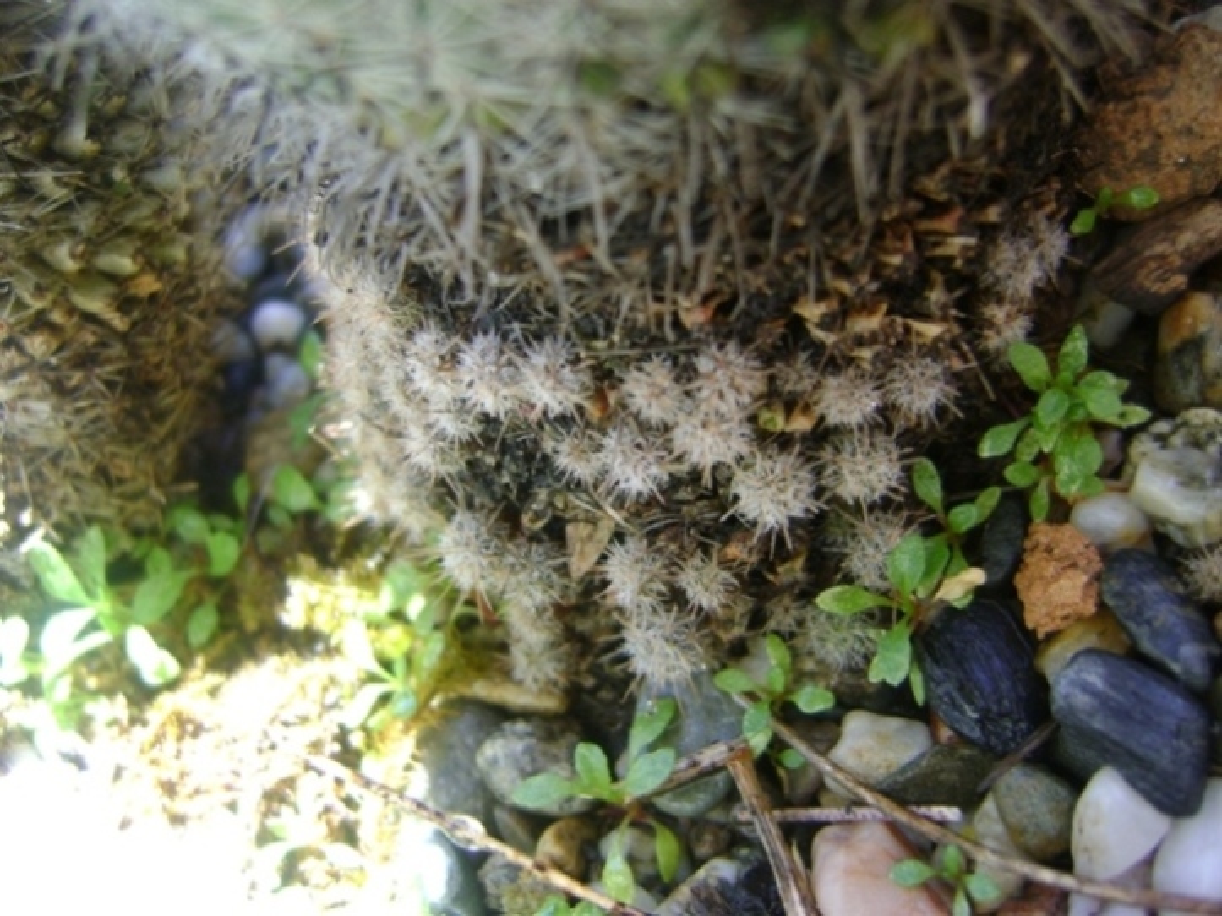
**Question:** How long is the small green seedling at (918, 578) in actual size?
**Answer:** approx. 3.0 centimetres

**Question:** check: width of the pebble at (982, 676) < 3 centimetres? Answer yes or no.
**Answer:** yes

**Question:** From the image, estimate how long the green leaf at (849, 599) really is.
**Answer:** approx. 1.1 centimetres

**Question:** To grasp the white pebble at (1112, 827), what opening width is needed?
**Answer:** approx. 1.2 centimetres

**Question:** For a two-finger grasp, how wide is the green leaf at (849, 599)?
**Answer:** approx. 0.4 centimetres

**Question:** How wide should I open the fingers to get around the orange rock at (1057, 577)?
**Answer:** approx. 1.1 centimetres

